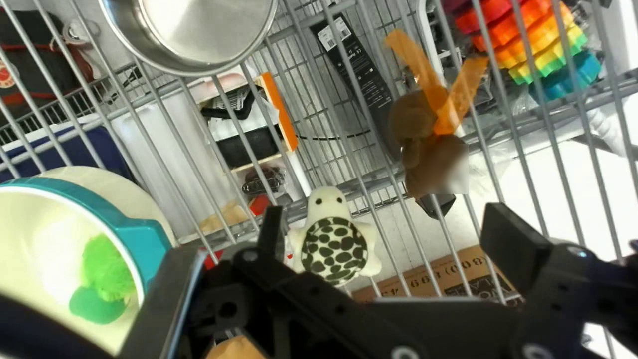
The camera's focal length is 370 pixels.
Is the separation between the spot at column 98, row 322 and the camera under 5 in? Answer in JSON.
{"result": false}

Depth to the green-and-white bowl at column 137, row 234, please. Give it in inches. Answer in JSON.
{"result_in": 8.1}

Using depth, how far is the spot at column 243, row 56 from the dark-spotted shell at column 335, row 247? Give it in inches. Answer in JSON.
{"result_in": 5.3}

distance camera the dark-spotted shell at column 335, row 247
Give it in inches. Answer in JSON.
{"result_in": 9.7}

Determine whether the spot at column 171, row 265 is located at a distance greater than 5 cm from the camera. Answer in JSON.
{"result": true}

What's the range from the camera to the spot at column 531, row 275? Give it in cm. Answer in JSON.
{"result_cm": 12.8}

